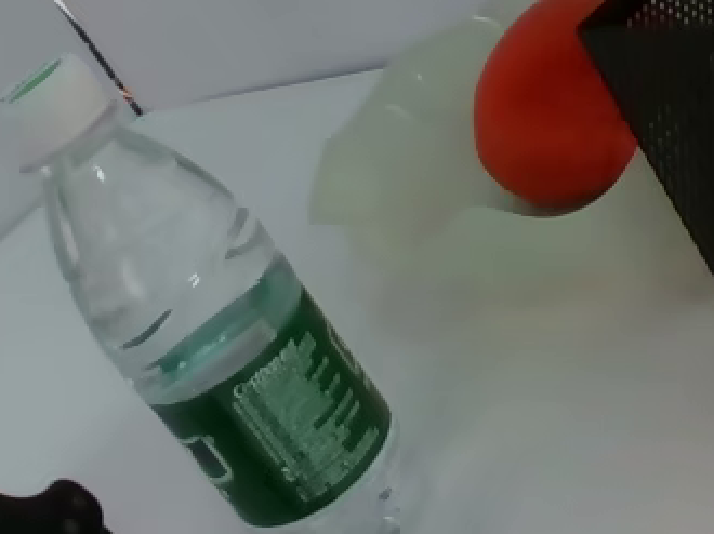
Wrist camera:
Query: Which is closer: the spot at (323,219), the spot at (548,524)?
Result: spot at (548,524)
Query: please estimate depth for the spot at (533,429)
(Unit: millimeters) Roughly is fine. Number only.
Result: 418
Query: Which lies at the greater depth: the spot at (306,459) or the spot at (425,357)?
Result: spot at (425,357)
Query: Depth estimate for the spot at (613,316), please. (Unit: millimeters) Roughly is fine. Number only.
Result: 443
